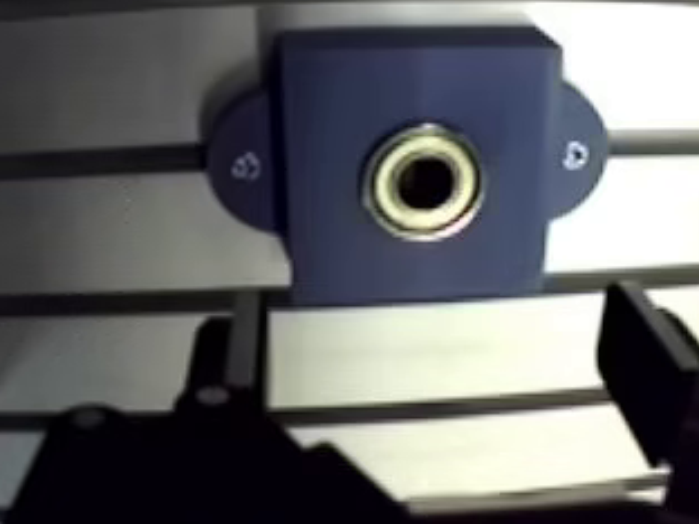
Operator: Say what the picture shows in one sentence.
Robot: The picture shows an open black gripper in front of a dark blue block with a round ring-shaped insert, mounted on a slotted metal surface.
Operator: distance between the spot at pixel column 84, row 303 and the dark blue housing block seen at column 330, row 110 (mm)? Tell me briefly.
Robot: 114 mm or so.
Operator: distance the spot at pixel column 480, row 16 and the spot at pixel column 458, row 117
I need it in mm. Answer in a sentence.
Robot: My estimate is 35 mm.
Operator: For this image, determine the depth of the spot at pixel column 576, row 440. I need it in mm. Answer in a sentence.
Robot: It's about 319 mm away.
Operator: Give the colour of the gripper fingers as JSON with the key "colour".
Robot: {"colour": "black"}
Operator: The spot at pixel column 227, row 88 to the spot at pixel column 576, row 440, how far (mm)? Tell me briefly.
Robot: Just about 187 mm.
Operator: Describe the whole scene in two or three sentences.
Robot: A dark blue block with a round metal-rimmed ring set in its face sits on a pale, slotted metal surface. It has a rounded tab on each side, each with a bolt hole. Two black gripper fingers reach in from the bottom of the view, open and not holding anything.
